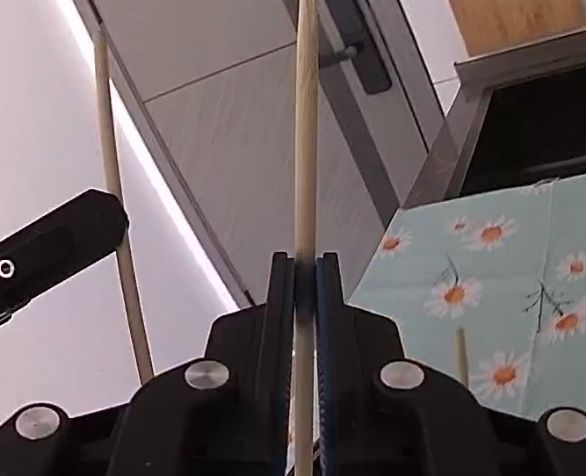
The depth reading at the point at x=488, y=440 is 2.7 inches.
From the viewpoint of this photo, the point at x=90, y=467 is 2.8 inches away.
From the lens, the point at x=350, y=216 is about 57.6 inches away.
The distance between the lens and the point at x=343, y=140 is 52.2 inches.
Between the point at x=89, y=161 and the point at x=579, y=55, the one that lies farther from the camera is the point at x=89, y=161.
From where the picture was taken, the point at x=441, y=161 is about 31.9 inches away.
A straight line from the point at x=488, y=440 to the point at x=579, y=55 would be 40.8 inches long.
